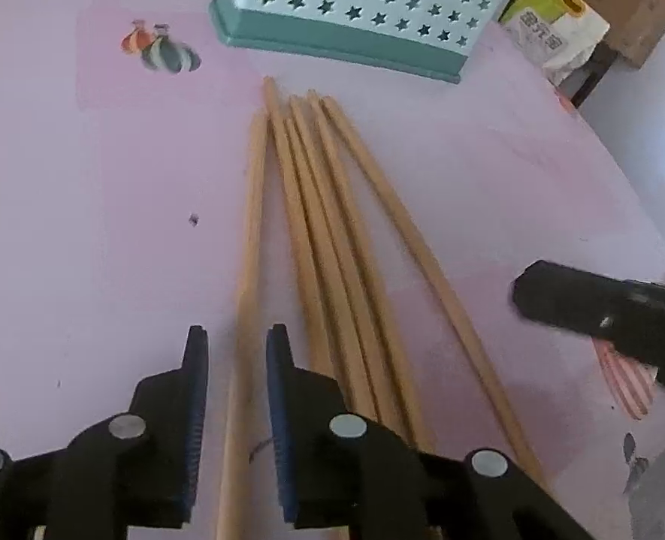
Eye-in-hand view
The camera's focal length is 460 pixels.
### What's the camera's distance to the spot at 80,200? No need to be exact.
approximately 15 cm

### Please report the distance between the lens and the spot at 361,259. No need to be exact.
approximately 18 cm

### Determine whether the spot at 480,407 or the spot at 334,107 is closer to the camera.
the spot at 480,407

### What is the distance between the camera and the spot at 4,55? No need to be exact.
approximately 17 cm

### Find the distance between the spot at 590,258 and the camera. No need to be exact.
approximately 27 cm

### Please determine how far apart the spot at 4,55 and the spot at 127,349 are. No need to be exact.
approximately 17 cm

### Work out how far the spot at 127,349 is from the camera's viewpoint. No need to be exact.
approximately 13 cm

### how far apart the spot at 80,200 and the spot at 334,107
No need to be exact.
approximately 14 cm

